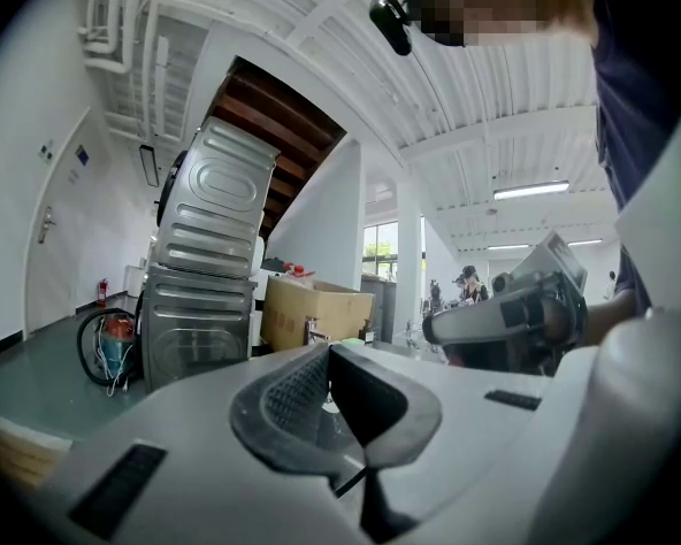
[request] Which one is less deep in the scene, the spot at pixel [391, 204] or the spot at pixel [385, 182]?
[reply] the spot at pixel [385, 182]
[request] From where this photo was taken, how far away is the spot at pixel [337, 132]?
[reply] I'd estimate 1.53 meters.
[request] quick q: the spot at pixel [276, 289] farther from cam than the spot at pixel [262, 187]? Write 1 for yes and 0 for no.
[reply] 1
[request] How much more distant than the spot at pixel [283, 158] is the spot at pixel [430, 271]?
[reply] Looks like 3.84 meters.
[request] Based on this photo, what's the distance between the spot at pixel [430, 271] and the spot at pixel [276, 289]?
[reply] Estimated: 5.53 meters.
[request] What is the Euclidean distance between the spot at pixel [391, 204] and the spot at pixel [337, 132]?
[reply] Just about 2.51 meters.
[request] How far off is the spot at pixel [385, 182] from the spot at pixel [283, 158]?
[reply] Looks like 1.74 meters.
